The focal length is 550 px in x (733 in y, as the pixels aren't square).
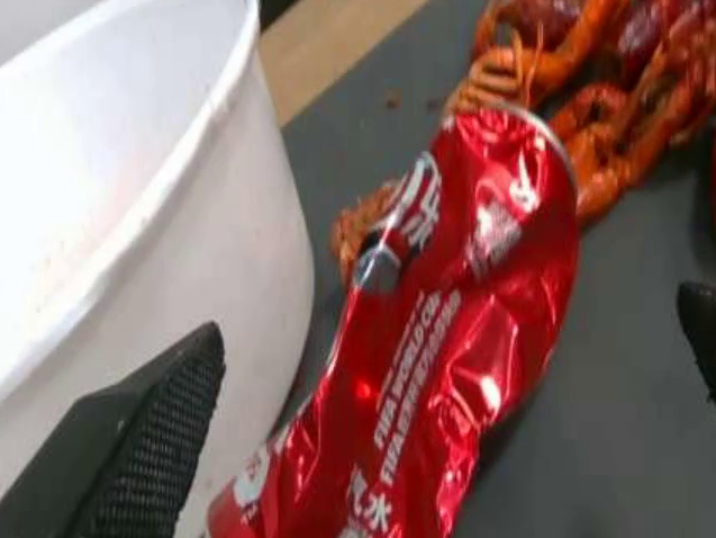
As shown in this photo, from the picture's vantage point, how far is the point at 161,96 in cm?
26.4

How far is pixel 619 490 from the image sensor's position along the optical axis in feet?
0.475

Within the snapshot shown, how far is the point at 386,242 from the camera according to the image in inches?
5.42

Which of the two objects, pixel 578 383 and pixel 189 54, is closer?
pixel 578 383

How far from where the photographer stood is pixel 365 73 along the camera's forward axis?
34.2 cm

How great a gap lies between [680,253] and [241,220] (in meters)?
0.146

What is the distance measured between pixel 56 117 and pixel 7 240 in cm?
5.2

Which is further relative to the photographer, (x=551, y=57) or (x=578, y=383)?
(x=551, y=57)

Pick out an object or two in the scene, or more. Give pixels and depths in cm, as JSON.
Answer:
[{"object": "crushed red can", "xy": [425, 357], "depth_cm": 14.2}]

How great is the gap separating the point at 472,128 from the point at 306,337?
0.101 meters

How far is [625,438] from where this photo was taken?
0.152 metres

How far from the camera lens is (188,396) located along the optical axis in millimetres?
103

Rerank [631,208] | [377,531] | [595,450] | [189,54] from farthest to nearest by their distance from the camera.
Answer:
[189,54]
[631,208]
[595,450]
[377,531]

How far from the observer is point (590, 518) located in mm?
144

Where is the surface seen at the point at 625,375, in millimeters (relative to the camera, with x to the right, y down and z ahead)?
(83, 25, 162)

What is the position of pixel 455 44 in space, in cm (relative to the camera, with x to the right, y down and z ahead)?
(5.8, -9.8, 31.5)

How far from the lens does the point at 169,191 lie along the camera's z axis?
14.0 cm

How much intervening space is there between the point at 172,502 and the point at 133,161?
0.685ft
